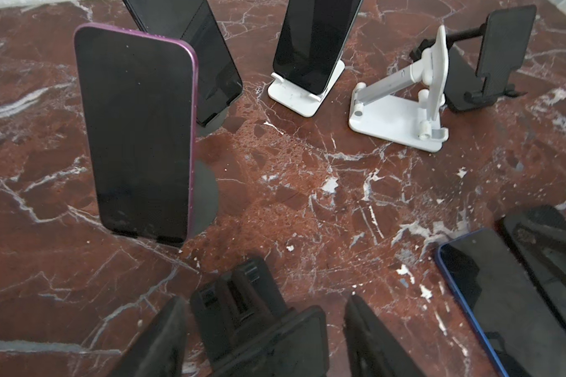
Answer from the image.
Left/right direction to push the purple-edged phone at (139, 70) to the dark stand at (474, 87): right.
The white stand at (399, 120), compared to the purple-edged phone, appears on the right side in the image.
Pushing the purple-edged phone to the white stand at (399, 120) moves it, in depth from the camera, farther
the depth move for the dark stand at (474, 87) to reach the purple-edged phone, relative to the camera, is closer
